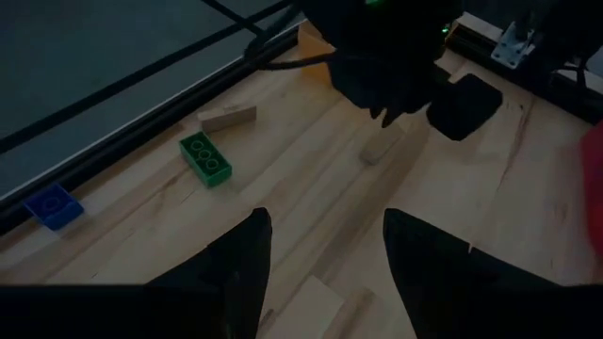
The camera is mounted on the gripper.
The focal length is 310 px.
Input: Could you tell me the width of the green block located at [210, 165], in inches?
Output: Close to 1.3 in.
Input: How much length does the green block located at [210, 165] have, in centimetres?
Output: It's 6.8 cm long.
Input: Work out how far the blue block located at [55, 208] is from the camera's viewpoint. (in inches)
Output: About 11.3 in from the camera.
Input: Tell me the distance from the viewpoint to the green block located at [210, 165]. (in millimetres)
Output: 349 mm or so.
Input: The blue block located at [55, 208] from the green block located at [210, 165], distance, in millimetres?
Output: Close to 150 mm.
